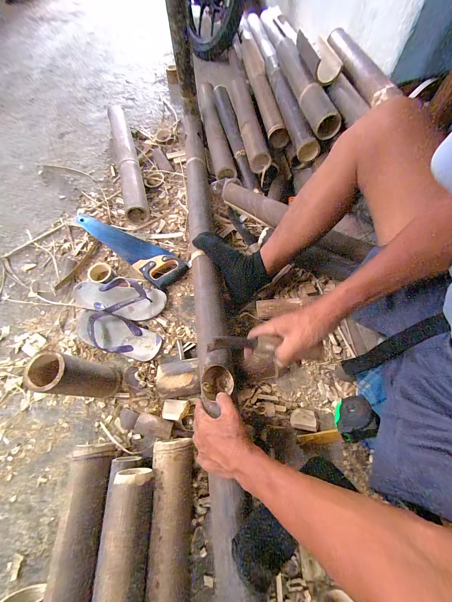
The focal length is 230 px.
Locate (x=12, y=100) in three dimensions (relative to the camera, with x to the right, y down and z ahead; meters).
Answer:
(-1.000, -0.940, 1.086)

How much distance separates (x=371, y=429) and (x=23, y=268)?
101.5cm

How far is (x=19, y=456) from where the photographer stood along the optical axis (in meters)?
0.514

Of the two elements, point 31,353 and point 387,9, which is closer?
point 31,353

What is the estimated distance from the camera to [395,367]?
39.2 cm

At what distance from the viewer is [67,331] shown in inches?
24.93

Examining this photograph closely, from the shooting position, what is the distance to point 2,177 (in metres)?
0.902

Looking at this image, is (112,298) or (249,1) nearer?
(112,298)

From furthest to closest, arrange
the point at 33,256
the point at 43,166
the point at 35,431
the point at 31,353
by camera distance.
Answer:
the point at 43,166 > the point at 33,256 > the point at 31,353 > the point at 35,431

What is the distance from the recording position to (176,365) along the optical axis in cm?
54.5

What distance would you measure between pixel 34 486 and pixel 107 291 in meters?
0.453

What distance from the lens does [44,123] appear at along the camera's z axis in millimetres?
1032

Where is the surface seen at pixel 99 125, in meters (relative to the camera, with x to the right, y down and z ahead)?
(-0.557, -0.770, 1.017)

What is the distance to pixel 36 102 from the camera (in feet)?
3.583

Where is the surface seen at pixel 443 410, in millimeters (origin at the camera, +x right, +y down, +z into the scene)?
(284, 142, 302)

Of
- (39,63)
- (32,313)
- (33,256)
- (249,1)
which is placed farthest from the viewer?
(249,1)

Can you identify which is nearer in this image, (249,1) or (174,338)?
(174,338)

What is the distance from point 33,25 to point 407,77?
1860 millimetres

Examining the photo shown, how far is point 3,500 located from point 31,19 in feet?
7.118

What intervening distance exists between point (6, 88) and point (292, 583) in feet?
6.708

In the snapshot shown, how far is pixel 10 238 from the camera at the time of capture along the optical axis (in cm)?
77.7

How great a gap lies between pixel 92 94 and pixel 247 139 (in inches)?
35.72

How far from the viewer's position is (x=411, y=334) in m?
0.376
